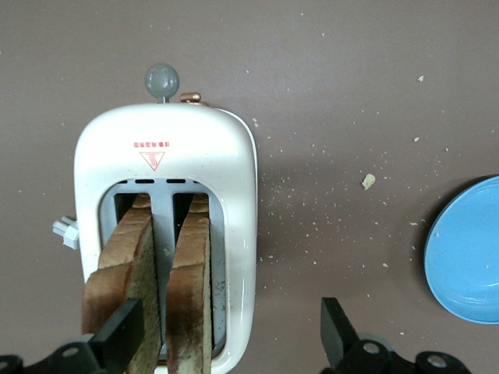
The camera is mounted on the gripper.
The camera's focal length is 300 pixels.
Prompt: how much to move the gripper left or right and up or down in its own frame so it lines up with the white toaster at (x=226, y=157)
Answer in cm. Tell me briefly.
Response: Go 0.7 cm left and 8.1 cm up.

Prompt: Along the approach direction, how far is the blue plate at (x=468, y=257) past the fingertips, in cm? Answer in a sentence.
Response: Counting only the direction the gripper points, the blue plate at (x=468, y=257) is ahead of the jaw tips by 22.1 cm.

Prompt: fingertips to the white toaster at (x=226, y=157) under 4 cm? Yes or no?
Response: No

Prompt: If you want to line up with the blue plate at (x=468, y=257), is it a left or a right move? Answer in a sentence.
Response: To center on the blue plate at (x=468, y=257), the arm must translate right.

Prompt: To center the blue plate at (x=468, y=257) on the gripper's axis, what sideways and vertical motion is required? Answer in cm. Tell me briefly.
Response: Shift 29.1 cm right and 4.4 cm down.

